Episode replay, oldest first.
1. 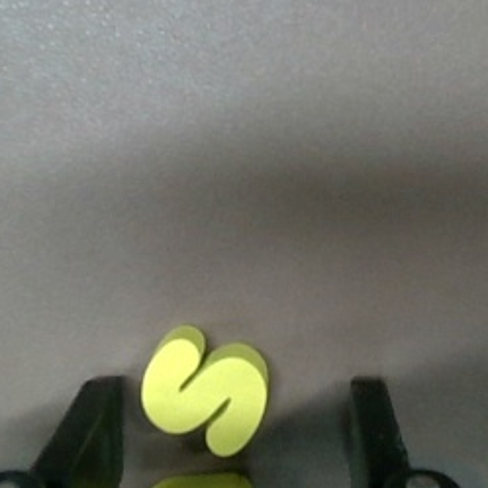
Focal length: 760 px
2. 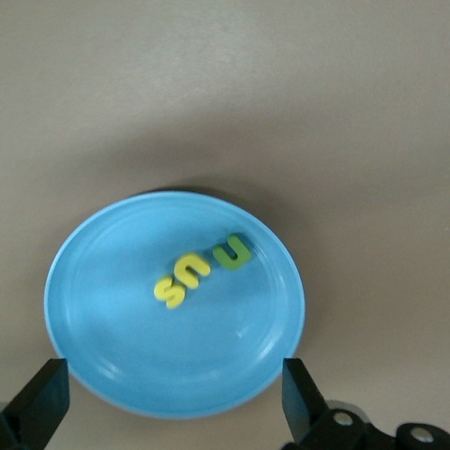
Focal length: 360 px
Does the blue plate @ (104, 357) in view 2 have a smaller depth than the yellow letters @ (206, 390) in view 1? No.
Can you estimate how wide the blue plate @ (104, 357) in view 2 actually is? 19 cm.
